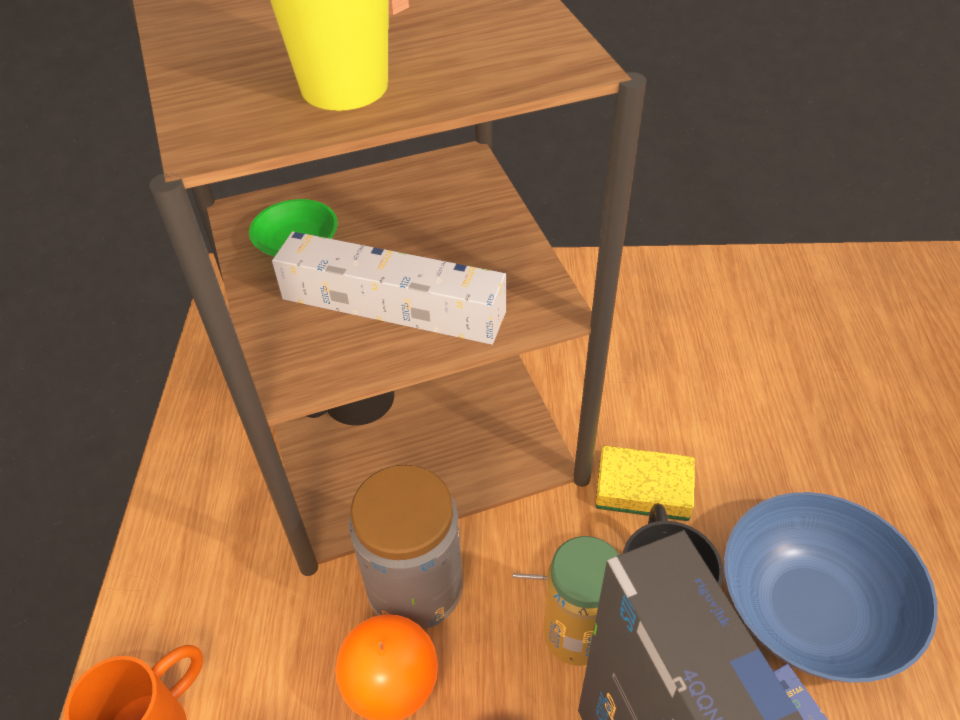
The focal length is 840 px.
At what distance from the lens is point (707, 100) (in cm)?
243.5

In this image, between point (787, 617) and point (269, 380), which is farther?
point (787, 617)

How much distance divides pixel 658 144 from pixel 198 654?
6.385ft

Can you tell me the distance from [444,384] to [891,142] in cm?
187.9

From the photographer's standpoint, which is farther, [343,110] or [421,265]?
[421,265]

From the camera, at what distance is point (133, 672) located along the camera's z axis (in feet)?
2.23

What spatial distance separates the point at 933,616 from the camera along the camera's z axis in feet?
2.29

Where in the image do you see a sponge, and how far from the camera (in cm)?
(645, 482), 81.9 cm

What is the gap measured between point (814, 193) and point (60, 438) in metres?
1.85

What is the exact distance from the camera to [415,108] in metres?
0.50

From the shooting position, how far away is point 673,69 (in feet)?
8.37

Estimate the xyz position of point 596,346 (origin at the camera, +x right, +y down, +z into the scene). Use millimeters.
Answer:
(96, -11, 691)

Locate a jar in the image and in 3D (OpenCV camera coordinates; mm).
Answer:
(408, 544), at (-55, 143, 651)

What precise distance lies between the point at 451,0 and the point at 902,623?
62.8 centimetres

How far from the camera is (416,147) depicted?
7.595ft

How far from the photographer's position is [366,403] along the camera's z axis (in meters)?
0.88

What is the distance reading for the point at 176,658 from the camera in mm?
672

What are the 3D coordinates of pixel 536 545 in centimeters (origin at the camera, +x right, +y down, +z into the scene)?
(5.4, 17.8, 80.8)

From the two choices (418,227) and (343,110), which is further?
(418,227)
